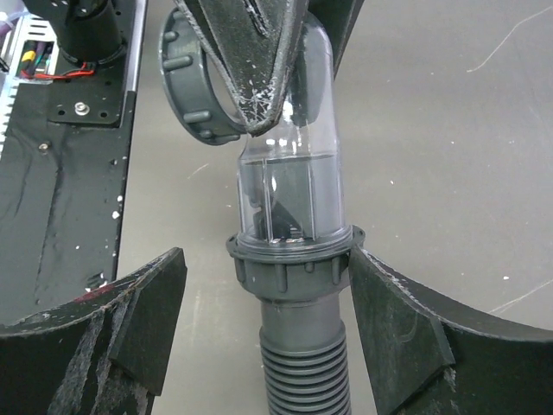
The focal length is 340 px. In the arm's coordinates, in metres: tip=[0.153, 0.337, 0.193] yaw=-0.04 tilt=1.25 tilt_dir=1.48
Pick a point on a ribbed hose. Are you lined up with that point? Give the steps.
Ribbed hose: pixel (307, 372)
Spot straight below the gripper: (268, 256)
Offset right in the picture ≈ 0.021 m
Offset up in the picture ≈ -0.048 m
Picture right, in the arm's axes = (cos(yaw), sin(yaw)) = (cos(-0.04), sin(-0.04)) = (0.999, -0.040)
Picture up, in the arm's axes = (-sin(yaw), cos(yaw)) = (0.040, 0.999)
Move = offset right × picture right + offset up × picture up = 0.021 × (0.999, -0.040) + (-0.048) × (0.040, 0.999) = (0.019, -0.049) m
New position = tip + move = (0.153, 0.337) + (0.019, -0.049) = (0.172, 0.288) m
Distance to move = √(0.019² + (-0.049)²) = 0.053 m
Lined up (within 0.02 m)? 0.053 ≥ 0.02, so no
